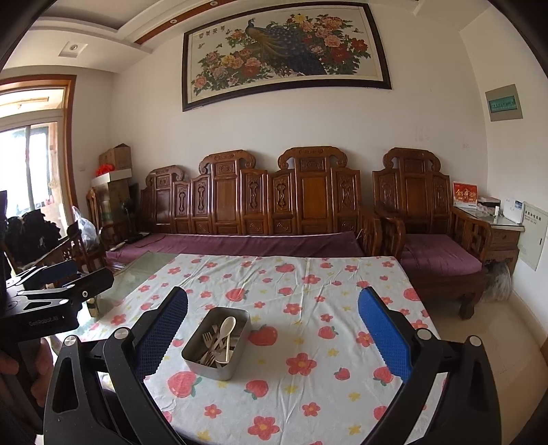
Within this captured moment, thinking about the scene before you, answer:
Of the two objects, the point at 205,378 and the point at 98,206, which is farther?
the point at 98,206

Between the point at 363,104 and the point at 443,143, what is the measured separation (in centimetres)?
74.1

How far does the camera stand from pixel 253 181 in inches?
63.23

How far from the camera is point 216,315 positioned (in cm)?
55.9

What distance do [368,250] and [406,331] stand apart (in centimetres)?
114.1

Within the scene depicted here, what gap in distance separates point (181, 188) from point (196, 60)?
1.27 meters

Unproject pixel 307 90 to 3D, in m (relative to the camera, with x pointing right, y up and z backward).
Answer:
(0.267, 1.077, -1.344)

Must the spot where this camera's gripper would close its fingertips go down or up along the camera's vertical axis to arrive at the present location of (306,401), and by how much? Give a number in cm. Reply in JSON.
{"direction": "down", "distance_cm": 30.3}

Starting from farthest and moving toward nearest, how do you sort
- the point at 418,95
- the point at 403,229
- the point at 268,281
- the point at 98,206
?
the point at 98,206 → the point at 418,95 → the point at 403,229 → the point at 268,281

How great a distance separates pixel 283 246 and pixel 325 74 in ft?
4.41

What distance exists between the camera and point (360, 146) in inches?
54.78

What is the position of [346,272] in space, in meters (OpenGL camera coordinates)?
(0.286, -0.163, -0.781)

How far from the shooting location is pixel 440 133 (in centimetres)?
115.6

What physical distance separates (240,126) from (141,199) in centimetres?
128.9

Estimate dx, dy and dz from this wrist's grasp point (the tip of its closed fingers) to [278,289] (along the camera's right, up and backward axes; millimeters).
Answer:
(18, -168, -587)

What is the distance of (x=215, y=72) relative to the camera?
4.627ft

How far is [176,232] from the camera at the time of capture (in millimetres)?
1822

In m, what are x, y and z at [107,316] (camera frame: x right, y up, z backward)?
(-0.607, -0.315, -0.550)

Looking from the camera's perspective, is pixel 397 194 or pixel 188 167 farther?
pixel 188 167

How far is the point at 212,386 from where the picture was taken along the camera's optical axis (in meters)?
0.36

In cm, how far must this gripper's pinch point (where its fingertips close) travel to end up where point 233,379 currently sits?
39.4

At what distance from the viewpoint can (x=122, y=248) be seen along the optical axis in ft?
4.90

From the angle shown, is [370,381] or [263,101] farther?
[263,101]

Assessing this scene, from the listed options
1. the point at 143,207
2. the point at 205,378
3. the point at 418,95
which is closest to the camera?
the point at 205,378

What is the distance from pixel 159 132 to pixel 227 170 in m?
0.92

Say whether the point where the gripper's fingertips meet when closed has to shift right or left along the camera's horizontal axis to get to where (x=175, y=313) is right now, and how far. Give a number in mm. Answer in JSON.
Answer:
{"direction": "left", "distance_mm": 53}

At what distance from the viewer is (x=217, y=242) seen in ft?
4.91
